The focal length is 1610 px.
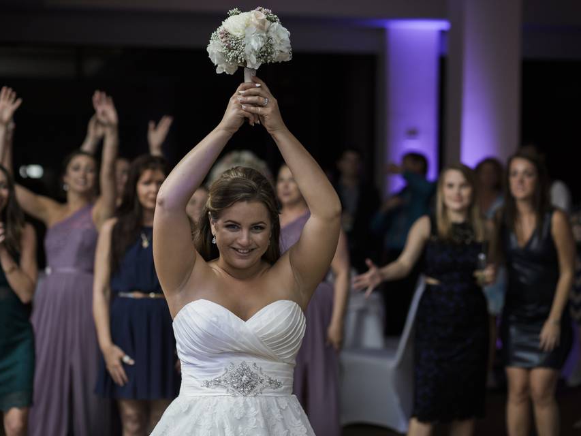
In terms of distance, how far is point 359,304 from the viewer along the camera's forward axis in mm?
10855

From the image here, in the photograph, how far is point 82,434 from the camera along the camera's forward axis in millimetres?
8472

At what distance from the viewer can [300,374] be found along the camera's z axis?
27.7 ft

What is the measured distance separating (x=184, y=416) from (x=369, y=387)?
5887 millimetres

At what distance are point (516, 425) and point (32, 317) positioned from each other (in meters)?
2.81

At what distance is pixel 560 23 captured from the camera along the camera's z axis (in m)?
16.5

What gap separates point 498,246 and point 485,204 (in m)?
3.97

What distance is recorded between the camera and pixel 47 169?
16.6 meters

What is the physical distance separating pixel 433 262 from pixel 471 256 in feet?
0.63

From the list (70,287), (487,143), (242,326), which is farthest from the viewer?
(487,143)

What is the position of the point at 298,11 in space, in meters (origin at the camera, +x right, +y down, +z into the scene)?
(0.08, -1.99, 15.53)

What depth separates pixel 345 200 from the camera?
14243 mm

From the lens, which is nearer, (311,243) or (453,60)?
(311,243)

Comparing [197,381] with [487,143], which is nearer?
[197,381]

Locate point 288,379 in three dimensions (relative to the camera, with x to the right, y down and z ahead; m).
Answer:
(-0.01, 0.43, 4.31)

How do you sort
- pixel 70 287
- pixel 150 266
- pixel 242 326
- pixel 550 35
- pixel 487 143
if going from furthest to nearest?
pixel 550 35 → pixel 487 143 → pixel 70 287 → pixel 150 266 → pixel 242 326

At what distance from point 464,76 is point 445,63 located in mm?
3408

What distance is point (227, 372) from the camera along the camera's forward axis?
13.7 ft

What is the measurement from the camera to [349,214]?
14.1 m

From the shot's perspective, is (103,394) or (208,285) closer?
(208,285)

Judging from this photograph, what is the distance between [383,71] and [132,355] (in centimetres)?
1001

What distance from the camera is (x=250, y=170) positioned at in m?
4.33

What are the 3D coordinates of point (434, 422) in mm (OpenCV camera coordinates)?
(708, 1004, 7898)
